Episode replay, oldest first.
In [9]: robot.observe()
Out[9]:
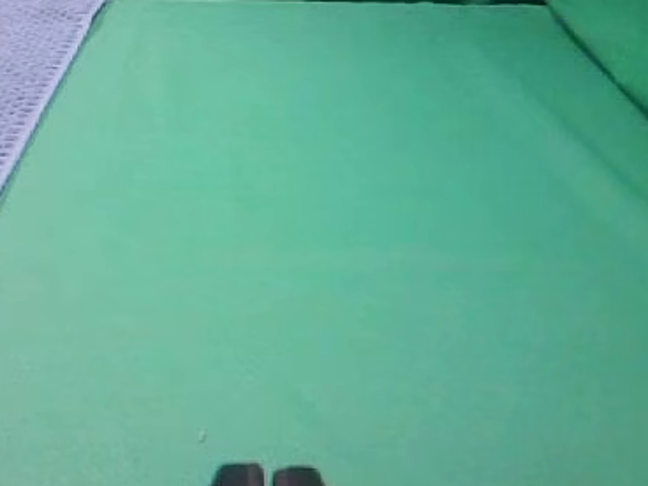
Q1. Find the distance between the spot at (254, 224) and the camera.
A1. approximately 416 mm

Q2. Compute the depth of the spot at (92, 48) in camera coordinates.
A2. approximately 585 mm

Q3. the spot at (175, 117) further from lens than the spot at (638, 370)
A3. yes

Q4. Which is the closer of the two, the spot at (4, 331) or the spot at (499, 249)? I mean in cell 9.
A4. the spot at (4, 331)

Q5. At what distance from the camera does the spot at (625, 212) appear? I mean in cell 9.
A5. approximately 441 mm

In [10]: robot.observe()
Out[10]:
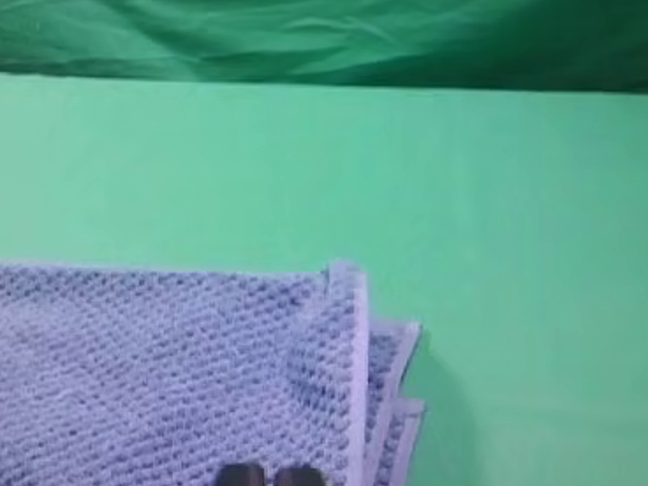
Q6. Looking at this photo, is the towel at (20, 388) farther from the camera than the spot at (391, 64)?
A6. no

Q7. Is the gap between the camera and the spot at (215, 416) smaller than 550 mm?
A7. yes

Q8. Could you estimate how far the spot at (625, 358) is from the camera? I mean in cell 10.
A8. approximately 456 mm

